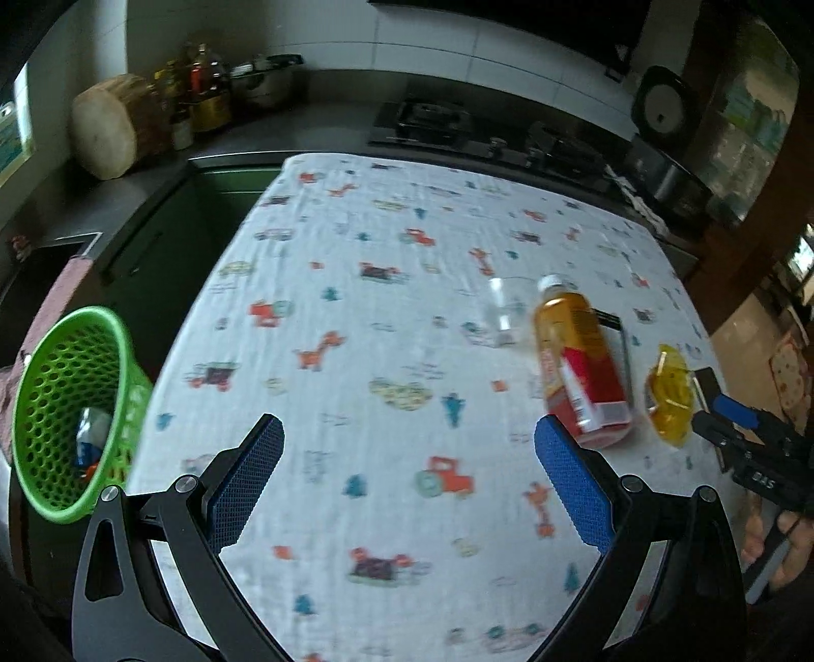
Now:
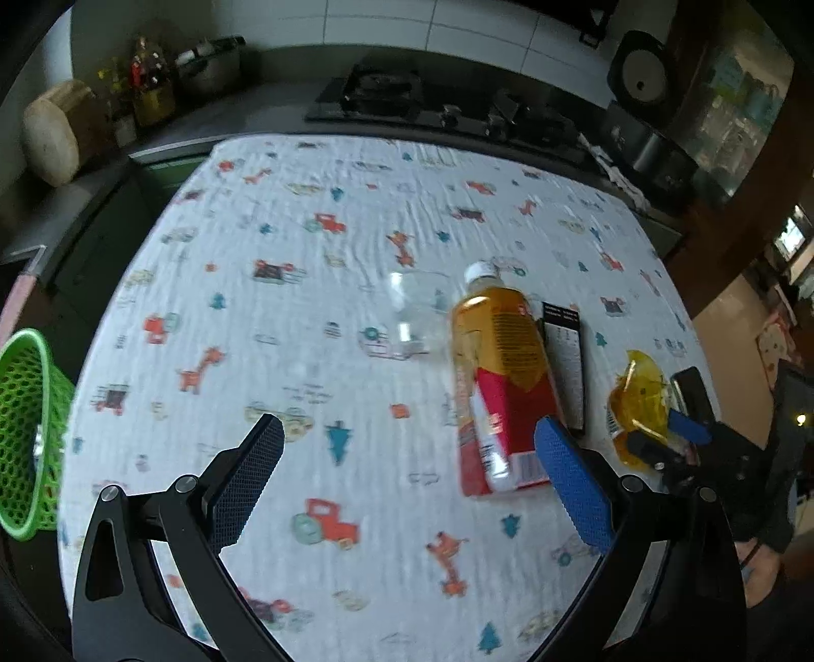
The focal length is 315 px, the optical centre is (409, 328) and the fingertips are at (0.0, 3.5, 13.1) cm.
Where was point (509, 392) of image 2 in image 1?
[588, 363]
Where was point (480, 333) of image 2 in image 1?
[562, 324]
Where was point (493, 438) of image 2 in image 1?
[582, 394]
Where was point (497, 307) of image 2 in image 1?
[572, 306]
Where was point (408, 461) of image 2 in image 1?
[508, 425]
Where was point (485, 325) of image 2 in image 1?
[566, 318]
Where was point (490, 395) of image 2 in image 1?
[577, 365]
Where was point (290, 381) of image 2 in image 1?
[409, 361]
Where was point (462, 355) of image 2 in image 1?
[548, 341]
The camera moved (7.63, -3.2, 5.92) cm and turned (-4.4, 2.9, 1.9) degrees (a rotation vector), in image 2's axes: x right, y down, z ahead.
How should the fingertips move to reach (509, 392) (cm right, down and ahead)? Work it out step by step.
Same point in image 1: (588, 363)
Lens distortion: large, but it mostly cancels out here
Without the rotation = (588, 363) rotated by (4.4, -2.9, -1.9) degrees = (567, 333)
Parallax in y = 333 - 392 = -59 px
Pixels from centre = 333 - 328 = 5 px
Depth = (focal length * move down - pixels from centre * move ahead) / parallax = (315 * (-3.2) - 5 * 5.92) / (-59) = (-1008 - 29.6) / (-59) = -1037.6 / (-59) = 17.6 cm
Right of the camera ≈ 5.8 cm
Down from the camera ≈ 3.7 cm
Offset = (right, down, depth) - fingertips = (5.8, 3.7, 17.6) - (0.0, 3.5, 13.1) = (5.8, 0.2, 4.5) cm
Between the fingers? no
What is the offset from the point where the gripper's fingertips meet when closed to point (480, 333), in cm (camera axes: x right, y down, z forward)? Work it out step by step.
Same point in image 1: (562, 324)
Lens distortion: too large to triangulate
Depth ≈ 20.5 cm
Right of the camera = (x - centre x) * depth / focal length = (480 - 409) * 20.5 / 315 = 4.6 cm
Down from the camera = (y - centre y) * depth / focal length = (333 - 328) * 20.5 / 315 = 0.3 cm
Offset = (right, down, depth) - fingertips = (4.6, 0.3, 20.5) - (0.0, 3.5, 13.1) = (4.6, -3.2, 7.4) cm
Between the fingers? no
